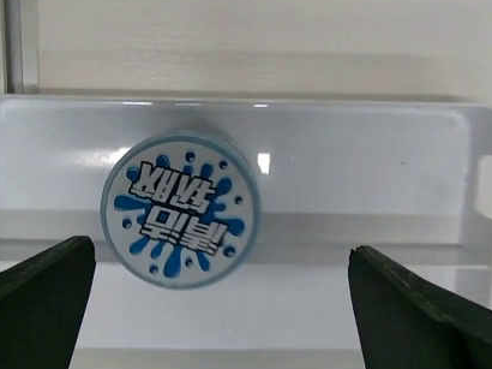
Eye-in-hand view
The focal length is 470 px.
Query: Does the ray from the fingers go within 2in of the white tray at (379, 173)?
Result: no
